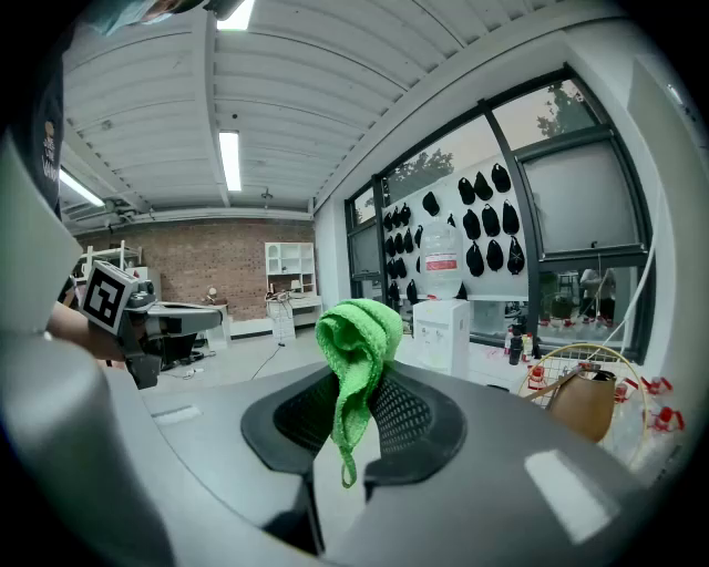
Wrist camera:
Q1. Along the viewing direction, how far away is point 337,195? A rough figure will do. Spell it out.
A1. Two hundred ninety-eight centimetres.

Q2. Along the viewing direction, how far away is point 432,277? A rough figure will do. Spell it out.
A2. One hundred one centimetres.

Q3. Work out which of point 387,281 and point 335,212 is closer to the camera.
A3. Point 387,281.

